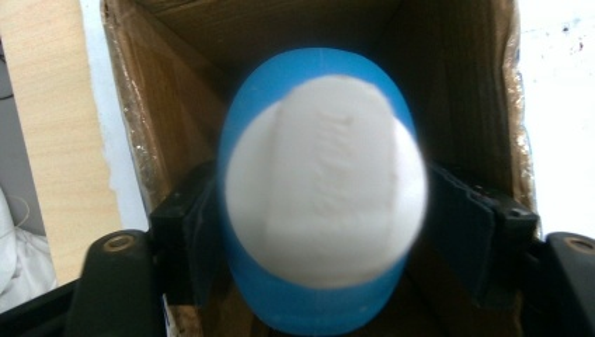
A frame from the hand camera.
* **farther one between the spot at pixel [45, 188] and the spot at pixel [177, 28]:** The spot at pixel [45, 188].
* **depth difference (the spot at pixel [184, 90] farther than the spot at pixel [514, 247]):** 0.04 meters.
* **nearer of the spot at pixel [214, 56] and the spot at pixel [344, 226]:** The spot at pixel [344, 226].
* **depth of the spot at pixel [427, 41]:** 0.11 meters.
* **the spot at pixel [427, 41] ↔ the spot at pixel [184, 90] distance:** 0.09 meters.
